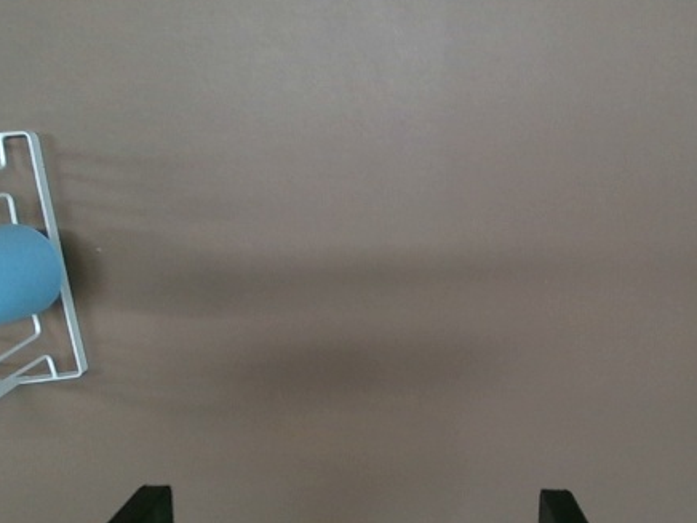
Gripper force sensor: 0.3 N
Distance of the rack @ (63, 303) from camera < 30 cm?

no

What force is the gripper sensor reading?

The gripper force sensor reads 0.3 N.

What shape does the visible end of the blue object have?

Rounded

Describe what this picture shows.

A pale wire rack with a rounded blue object on it is partly in view at the left of a plain brownish-grey surface, with two dark gripper tips at the bottom edge.

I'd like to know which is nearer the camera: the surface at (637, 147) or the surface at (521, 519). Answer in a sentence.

The surface at (637, 147) is the nearer one.

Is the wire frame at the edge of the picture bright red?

No, the wire frame is white or light grey.

